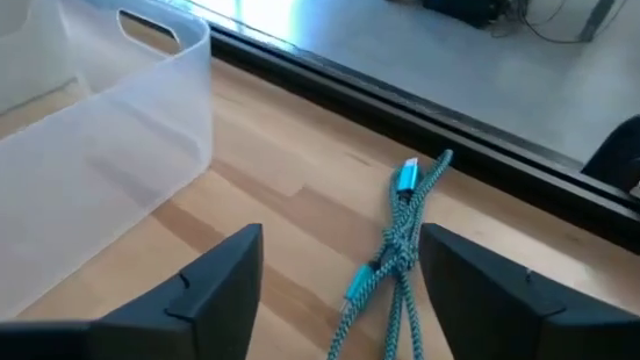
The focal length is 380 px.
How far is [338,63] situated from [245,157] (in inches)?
73.48

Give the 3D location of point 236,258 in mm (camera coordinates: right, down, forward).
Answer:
(-18, 17, 81)

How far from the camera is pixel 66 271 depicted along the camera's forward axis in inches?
6.89

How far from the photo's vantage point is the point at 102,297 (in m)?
0.172

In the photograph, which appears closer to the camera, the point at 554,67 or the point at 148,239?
the point at 148,239

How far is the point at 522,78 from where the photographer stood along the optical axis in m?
2.009

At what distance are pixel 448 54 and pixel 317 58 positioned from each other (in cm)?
75.5

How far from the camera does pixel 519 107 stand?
5.988 feet

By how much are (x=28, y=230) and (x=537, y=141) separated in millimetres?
1861

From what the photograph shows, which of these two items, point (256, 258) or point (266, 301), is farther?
point (266, 301)

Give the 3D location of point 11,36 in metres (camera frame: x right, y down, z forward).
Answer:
(-0.199, -0.092, 0.235)

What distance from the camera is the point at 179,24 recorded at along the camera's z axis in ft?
0.669

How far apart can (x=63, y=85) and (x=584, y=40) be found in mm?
2882

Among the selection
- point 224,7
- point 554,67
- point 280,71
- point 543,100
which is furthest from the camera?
point 224,7

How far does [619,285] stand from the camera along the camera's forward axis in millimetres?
195

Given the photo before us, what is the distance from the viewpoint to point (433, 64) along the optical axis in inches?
80.78

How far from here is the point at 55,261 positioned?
0.166m

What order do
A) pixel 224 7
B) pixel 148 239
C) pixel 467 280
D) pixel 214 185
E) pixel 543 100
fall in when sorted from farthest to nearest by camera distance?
pixel 224 7 → pixel 543 100 → pixel 214 185 → pixel 148 239 → pixel 467 280

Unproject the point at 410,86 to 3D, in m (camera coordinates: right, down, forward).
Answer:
(0.451, -0.467, 1.887)

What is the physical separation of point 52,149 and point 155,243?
0.074m

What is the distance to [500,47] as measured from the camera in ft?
7.304

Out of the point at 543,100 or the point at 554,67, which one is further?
the point at 554,67

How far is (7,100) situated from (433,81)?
191.3 centimetres
